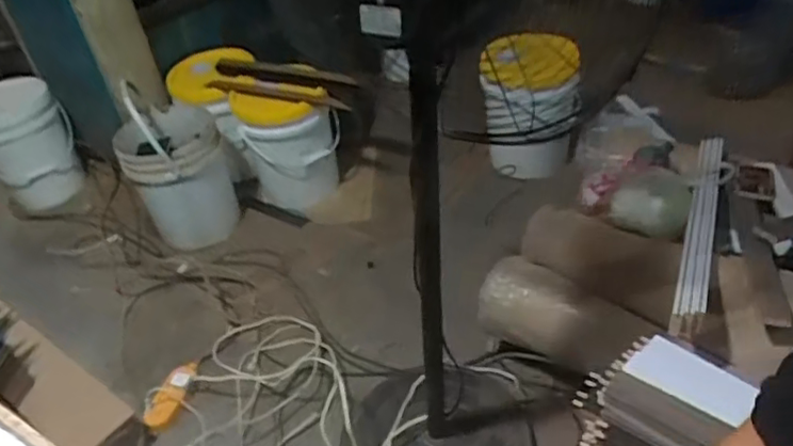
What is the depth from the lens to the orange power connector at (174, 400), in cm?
154.1
